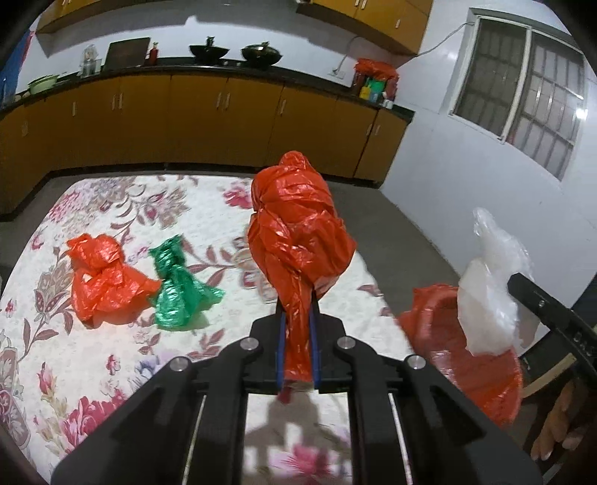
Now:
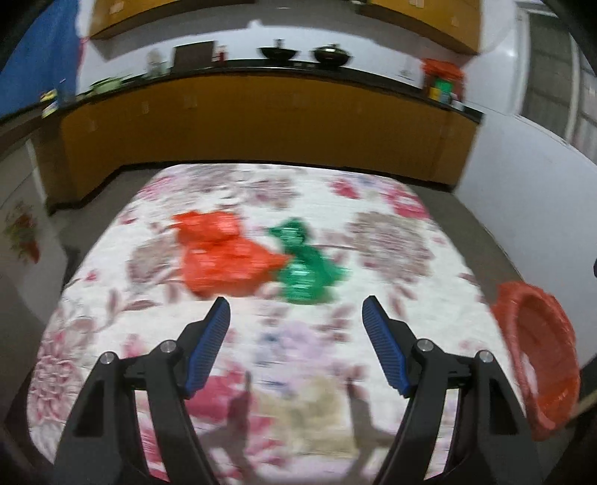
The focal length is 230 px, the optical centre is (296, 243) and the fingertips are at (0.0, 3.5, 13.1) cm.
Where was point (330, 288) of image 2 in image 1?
[202, 312]
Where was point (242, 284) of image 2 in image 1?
[123, 311]
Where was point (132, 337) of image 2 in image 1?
[42, 366]
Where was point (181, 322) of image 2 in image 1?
[75, 351]
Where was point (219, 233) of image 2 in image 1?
[101, 261]
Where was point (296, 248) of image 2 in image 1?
[167, 272]
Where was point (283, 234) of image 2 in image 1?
[158, 257]
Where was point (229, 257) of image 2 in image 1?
[108, 286]
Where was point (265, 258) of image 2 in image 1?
[139, 285]
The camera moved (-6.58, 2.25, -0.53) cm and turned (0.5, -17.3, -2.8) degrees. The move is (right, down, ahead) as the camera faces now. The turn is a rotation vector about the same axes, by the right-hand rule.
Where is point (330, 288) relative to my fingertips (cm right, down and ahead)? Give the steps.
Same point in image 1: (202, 312)
Lens distortion: too large to triangulate
Estimated depth ~ 23.7 cm
Right of the camera ~ 3.5 cm
Down from the camera ~ 4.8 cm
Offset = (right, down, depth) - fingertips = (3.5, 4.8, 23.7) - (0.0, 3.5, 13.1) = (3.5, 1.3, 10.6) cm
Between the fingers? no
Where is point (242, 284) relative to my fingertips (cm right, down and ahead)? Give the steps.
Same point in image 1: (123, 311)
Lens distortion: too large to triangulate
Estimated depth ~ 21.5 cm
Right of the camera ~ -5.2 cm
Down from the camera ~ 4.0 cm
Offset = (right, down, depth) - fingertips = (-5.2, 4.0, 21.5) - (0.0, 3.5, 13.1) = (-5.2, 0.5, 8.4) cm
Between the fingers? no
